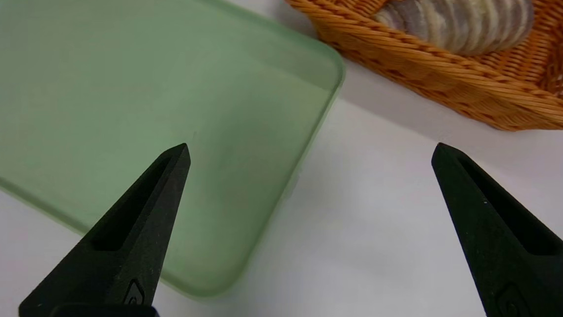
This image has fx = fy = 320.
Determine whether pixel [142, 142] or pixel [386, 31] is closer to the camera.
[1] pixel [142, 142] [2] pixel [386, 31]
[2] pixel [386, 31]
Given pixel [400, 121] and pixel [222, 285], return the one farther from the camera.
[1] pixel [222, 285] [2] pixel [400, 121]
[2] pixel [400, 121]
depth from camera for pixel [383, 62]
[1] 0.300 meters [2] 0.207 meters
[1] 0.300 meters
i need the depth for pixel [422, 51]
[1] 0.247 meters [2] 0.499 meters [3] 0.122 meters
[1] 0.247 meters
Where along the depth axis is pixel [201, 183], counting from the camera?
[1] 1.081 meters [2] 2.083 meters [3] 0.291 meters [4] 0.561 meters
[3] 0.291 meters
Please give distance of pixel [422, 51] from pixel [142, 142].
[1] 0.362 meters [2] 0.256 meters [3] 0.727 meters [4] 0.513 meters
[2] 0.256 meters
